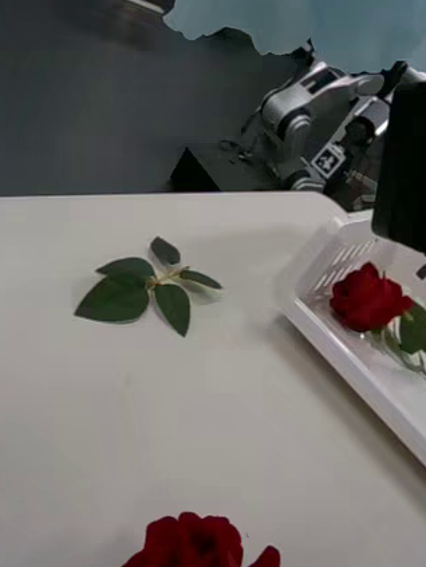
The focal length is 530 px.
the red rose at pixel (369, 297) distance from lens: 57.3 cm
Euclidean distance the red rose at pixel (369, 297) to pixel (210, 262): 17.8 cm
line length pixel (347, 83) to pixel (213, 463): 179.1 cm
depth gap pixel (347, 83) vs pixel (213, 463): 150.3 cm
